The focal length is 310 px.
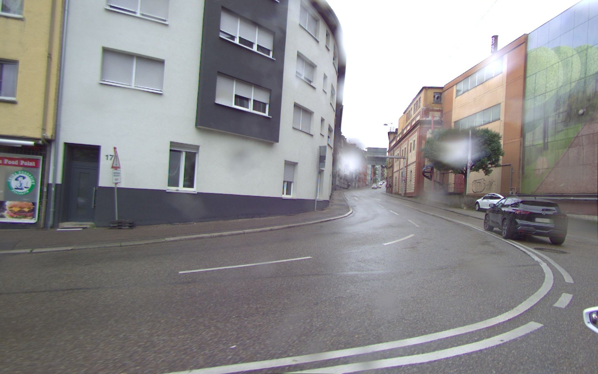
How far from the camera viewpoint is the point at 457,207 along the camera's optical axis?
27.6 meters

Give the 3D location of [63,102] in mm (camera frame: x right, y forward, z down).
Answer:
(-8968, 11537, -3133)

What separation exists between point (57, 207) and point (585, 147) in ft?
115

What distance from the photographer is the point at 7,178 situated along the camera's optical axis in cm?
1128

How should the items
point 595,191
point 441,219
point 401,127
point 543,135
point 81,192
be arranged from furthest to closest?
point 401,127
point 543,135
point 595,191
point 441,219
point 81,192

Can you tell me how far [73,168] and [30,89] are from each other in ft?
9.67

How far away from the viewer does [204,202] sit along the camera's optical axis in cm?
1374

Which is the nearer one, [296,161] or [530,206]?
[530,206]

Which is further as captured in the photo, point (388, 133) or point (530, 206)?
point (388, 133)

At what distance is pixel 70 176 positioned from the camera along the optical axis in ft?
39.3

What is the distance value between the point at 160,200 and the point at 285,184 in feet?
23.8

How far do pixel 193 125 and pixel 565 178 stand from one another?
30.4 m

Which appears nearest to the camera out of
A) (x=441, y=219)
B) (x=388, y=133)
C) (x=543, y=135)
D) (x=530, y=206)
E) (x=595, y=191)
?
(x=530, y=206)

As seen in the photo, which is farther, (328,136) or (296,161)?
(328,136)

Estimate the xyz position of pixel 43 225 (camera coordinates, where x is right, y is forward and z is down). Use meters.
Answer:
(-9.56, 11.38, 1.29)

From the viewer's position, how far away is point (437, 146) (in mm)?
31427

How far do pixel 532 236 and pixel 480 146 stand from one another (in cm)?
2155

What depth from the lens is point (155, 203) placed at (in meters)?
12.7

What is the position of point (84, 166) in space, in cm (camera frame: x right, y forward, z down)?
(-852, 1206, -87)

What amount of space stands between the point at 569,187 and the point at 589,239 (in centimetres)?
1754

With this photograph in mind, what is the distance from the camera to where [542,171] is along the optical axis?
2864cm

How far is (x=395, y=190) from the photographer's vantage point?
62.7 metres

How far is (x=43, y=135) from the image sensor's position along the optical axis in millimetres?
11113
